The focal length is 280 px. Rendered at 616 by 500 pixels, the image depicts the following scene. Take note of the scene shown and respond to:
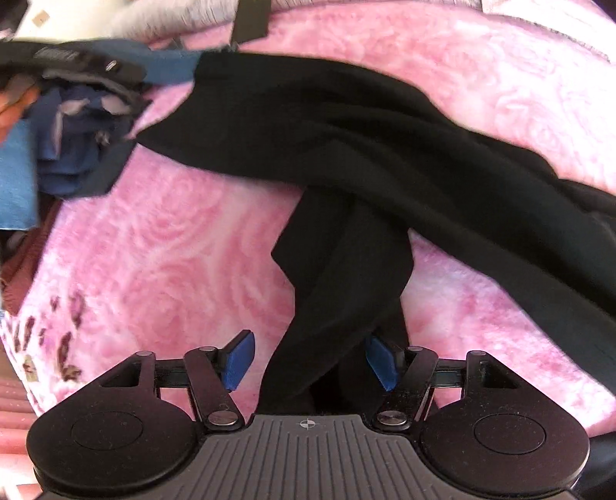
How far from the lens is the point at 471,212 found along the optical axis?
150 mm

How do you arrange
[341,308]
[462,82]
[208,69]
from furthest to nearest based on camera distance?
[208,69], [462,82], [341,308]

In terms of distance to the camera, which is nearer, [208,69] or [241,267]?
[241,267]

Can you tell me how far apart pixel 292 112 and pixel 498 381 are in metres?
0.248

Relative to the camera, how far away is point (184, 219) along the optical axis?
0.251 meters

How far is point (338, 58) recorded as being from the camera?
25.8 cm

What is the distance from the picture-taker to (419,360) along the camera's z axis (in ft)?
0.284

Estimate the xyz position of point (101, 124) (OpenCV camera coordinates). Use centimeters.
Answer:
(-31.8, -24.1, 34.1)

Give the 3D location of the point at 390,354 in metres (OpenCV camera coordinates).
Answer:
(0.035, 0.031, 0.101)

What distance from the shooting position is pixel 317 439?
0.053 meters

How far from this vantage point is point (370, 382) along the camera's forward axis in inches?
5.62

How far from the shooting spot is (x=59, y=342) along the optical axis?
26.0cm

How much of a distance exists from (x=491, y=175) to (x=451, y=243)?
0.187ft

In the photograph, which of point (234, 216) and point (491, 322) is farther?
point (234, 216)

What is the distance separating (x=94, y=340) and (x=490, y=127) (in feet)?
1.423

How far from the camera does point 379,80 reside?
0.654ft

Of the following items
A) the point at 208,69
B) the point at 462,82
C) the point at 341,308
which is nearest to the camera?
the point at 341,308

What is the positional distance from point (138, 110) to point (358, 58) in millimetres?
340

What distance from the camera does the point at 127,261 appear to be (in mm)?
259

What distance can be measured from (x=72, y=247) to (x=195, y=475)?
0.401 m

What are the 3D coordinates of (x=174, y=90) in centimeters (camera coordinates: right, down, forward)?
(-18.8, -27.9, 34.8)

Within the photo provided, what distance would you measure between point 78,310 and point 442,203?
0.370m

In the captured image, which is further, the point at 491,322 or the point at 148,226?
the point at 148,226
